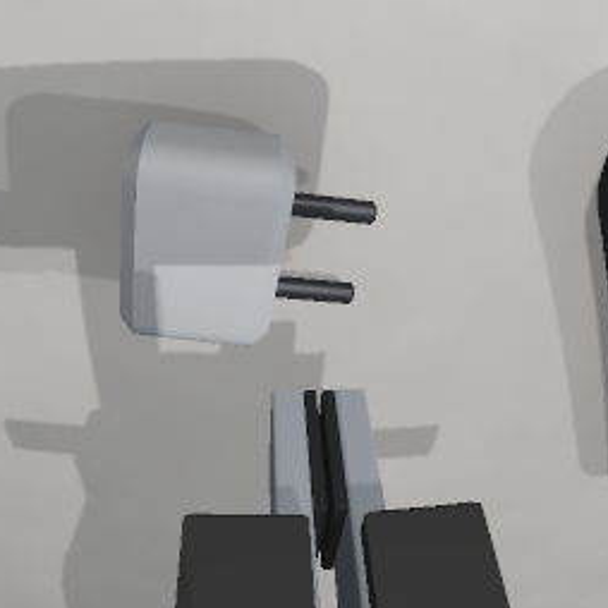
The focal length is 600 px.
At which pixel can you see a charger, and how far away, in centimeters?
[214, 233], 9.9 centimeters

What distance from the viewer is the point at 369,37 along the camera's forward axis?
3.88 inches

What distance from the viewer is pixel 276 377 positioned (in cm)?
15.0

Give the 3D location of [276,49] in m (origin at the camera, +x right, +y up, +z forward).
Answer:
(-0.005, 0.045, 0.099)

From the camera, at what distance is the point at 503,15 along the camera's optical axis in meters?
0.097

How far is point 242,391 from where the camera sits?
0.153 metres

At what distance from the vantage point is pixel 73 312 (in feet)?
0.438

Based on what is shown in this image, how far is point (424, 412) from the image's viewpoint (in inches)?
6.47

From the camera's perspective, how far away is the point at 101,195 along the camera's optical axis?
115mm

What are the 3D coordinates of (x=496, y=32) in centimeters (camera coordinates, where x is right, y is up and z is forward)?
(3.7, 4.9, 9.9)

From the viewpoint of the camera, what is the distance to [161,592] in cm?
23.4

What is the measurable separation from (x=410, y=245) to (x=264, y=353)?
0.144 ft
